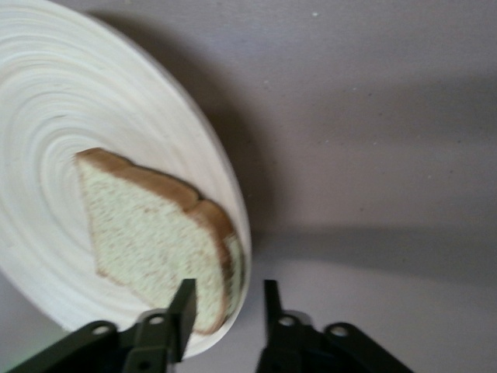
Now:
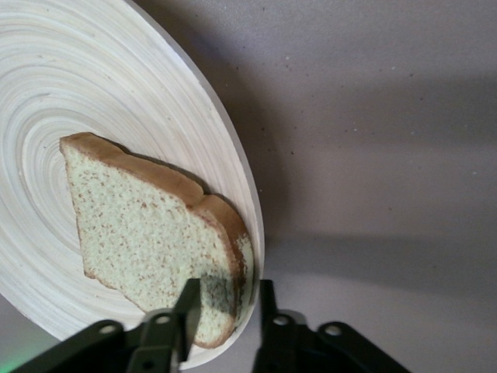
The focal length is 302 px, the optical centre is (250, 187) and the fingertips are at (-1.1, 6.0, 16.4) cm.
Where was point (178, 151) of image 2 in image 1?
[175, 163]
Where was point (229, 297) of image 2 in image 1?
[220, 287]
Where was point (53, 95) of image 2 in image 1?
[68, 116]
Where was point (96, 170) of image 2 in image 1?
[106, 181]
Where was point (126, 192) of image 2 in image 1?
[132, 199]
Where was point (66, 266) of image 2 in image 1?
[81, 266]
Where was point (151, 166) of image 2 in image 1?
[152, 177]
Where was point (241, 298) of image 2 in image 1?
[231, 288]
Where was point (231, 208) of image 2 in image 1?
[220, 211]
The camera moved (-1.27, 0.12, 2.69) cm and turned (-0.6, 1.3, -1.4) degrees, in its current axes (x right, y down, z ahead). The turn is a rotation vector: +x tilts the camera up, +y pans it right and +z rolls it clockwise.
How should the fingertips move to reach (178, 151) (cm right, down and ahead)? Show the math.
Same point in image 1: (175, 163)
Lens distortion: small
With the camera's turn undone = (175, 163) rotated by (0.6, -1.3, 1.4) degrees = (168, 158)
Disparity in x = 168 - 178 = -10 px
Pixels from centre = 168 - 250 = -82 px
Depth = (focal length * move right - pixels from centre * move ahead) / disparity = (302 * (-1.27) - (-82) * 2.69) / (-10) = (-383.54 - (-220.58)) / (-10) = -162.96 / (-10) = 16.3 cm
Right of the camera = (x - centre x) * depth / focal length = (178 - 250) * 16.3 / 302 = -3.9 cm
Down from the camera = (y - centre y) * depth / focal length = (151 - 187) * 16.3 / 302 = -1.9 cm
From the fingertips = (right, down, depth) - fingertips = (-3.9, -1.9, 16.3) - (-1.1, 6.0, 16.4) = (-2.8, -7.9, -0.1) cm
Would the fingertips close on that exact spot? no
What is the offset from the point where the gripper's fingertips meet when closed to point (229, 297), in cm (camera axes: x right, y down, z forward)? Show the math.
Same point in image 1: (220, 287)
Lens distortion: small
With the camera's turn undone = (220, 287) rotated by (0.6, -1.3, 1.4) degrees = (211, 283)
Disparity in x = 211 - 229 = -18 px
Pixels from centre = 211 - 250 = -39 px
Depth = (focal length * move right - pixels from centre * move ahead) / disparity = (302 * (-1.27) - (-39) * 2.69) / (-18) = (-383.54 - (-104.91)) / (-18) = -278.63 / (-18) = 15.5 cm
Right of the camera = (x - centre x) * depth / focal length = (229 - 250) * 15.5 / 302 = -1.1 cm
Down from the camera = (y - centre y) * depth / focal length = (297 - 187) * 15.5 / 302 = 5.6 cm
From the fingertips = (right, down, depth) - fingertips = (-1.1, 5.6, 15.5) - (-1.1, 6.0, 16.4) = (0.0, -0.4, -0.9) cm
Would the fingertips close on that exact spot? yes
